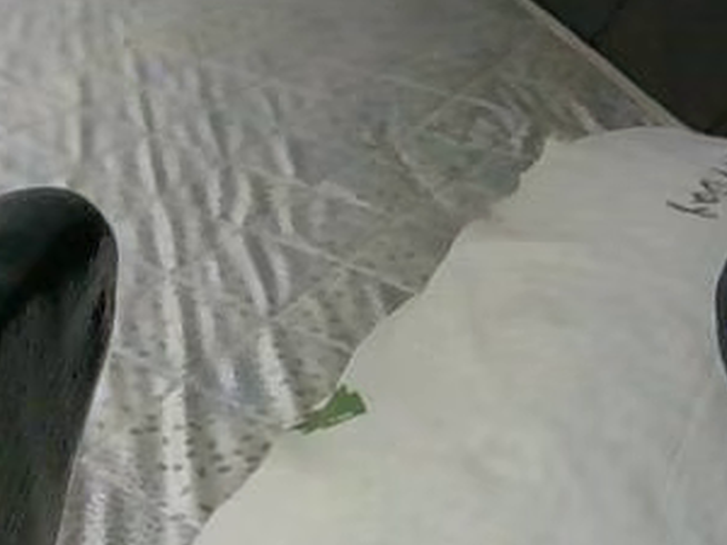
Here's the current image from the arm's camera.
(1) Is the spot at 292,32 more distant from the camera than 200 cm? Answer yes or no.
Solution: no
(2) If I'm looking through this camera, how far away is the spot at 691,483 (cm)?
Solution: 40.8 cm
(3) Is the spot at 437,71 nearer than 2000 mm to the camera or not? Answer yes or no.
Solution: yes
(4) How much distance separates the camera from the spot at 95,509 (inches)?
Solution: 22.8 in
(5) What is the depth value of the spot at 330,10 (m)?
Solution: 1.302 m
